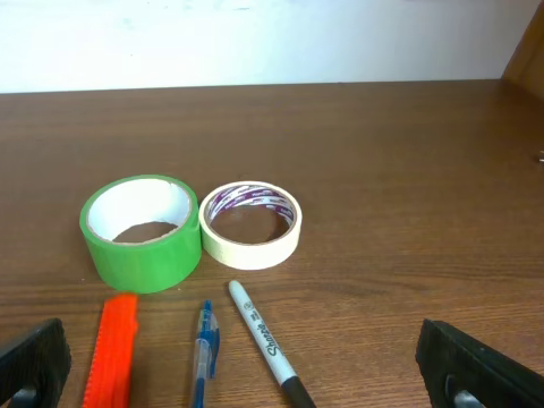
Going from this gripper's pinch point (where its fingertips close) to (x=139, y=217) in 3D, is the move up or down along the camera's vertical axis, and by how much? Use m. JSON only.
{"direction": "up", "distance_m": 0.023}

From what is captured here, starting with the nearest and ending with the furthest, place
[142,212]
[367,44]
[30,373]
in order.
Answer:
[30,373]
[142,212]
[367,44]

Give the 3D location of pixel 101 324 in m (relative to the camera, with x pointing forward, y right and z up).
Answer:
(0.247, -0.118, -0.084)

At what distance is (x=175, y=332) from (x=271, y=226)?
13.3cm

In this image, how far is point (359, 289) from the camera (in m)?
0.30

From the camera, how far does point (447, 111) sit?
56.3 cm

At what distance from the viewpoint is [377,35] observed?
59.1 centimetres

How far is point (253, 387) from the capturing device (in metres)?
0.23

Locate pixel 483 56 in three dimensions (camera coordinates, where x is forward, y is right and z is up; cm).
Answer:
(65.2, 36.2, 25.4)

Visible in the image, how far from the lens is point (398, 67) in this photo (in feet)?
2.08

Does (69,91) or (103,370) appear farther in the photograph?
(69,91)

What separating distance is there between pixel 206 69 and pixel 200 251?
1.214 ft

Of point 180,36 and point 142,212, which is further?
point 180,36

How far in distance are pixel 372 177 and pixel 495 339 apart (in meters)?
0.20

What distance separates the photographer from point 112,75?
550 millimetres

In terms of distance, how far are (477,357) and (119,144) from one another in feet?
1.45

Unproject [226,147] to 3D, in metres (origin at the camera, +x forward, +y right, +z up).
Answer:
(0.447, -0.057, 0.068)

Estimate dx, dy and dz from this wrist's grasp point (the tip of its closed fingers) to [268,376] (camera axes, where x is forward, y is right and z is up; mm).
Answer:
(142, 4, -77)

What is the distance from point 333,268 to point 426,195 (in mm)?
154

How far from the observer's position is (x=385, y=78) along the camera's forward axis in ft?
2.11

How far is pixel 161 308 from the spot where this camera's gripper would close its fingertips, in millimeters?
194

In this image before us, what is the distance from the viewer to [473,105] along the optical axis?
58.7 cm

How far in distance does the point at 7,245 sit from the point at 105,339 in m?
0.15

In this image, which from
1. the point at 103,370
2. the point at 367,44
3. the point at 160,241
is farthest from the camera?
the point at 367,44

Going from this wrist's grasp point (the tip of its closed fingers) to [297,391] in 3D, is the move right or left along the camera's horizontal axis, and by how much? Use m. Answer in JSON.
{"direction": "right", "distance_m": 0.022}

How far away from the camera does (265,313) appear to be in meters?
0.27
